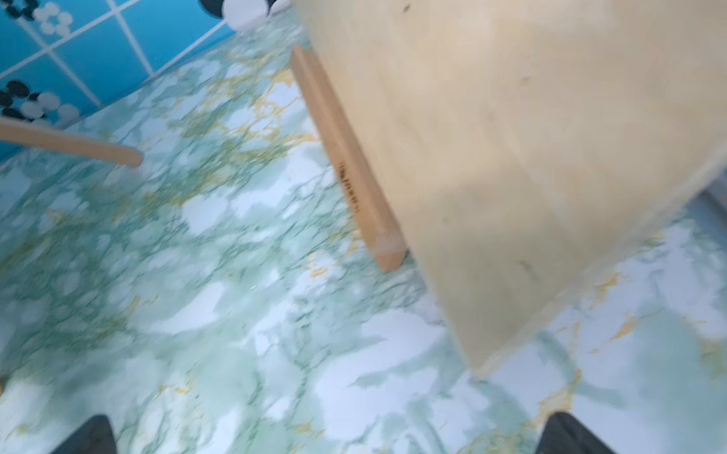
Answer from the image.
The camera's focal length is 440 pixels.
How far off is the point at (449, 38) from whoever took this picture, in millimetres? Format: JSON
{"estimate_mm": 192}

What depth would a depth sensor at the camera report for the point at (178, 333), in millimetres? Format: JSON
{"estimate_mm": 318}

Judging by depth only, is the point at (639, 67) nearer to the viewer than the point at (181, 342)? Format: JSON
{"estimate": true}

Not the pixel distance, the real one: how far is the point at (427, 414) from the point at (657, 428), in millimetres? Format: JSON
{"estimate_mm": 108}

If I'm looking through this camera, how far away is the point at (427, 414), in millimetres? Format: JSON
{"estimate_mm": 257}

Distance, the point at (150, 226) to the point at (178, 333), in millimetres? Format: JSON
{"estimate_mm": 109}

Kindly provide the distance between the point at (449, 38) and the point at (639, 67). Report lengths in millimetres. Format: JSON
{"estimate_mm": 83}

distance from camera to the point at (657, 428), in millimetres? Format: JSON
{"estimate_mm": 234}

